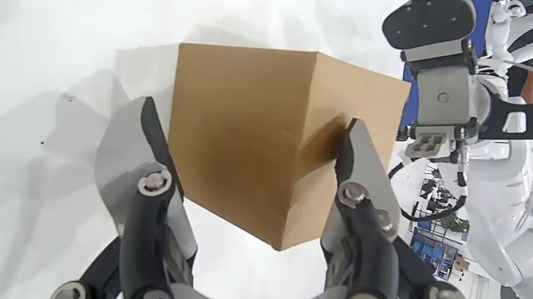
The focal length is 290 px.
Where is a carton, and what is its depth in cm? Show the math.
Pixel: (243, 148)
Edge pixels: (247, 231), (299, 52)
Size in pixels = √((299 − 247)² + (231 − 52)²) = 186 px
Actual size ≈ 8.1 cm
Distance from the camera = focal length × actual size ÷ size in pixels = 290 × 8.1 ÷ 186 = 12.6 cm
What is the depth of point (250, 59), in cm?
12.3
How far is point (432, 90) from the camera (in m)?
0.240
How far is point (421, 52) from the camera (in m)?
0.228
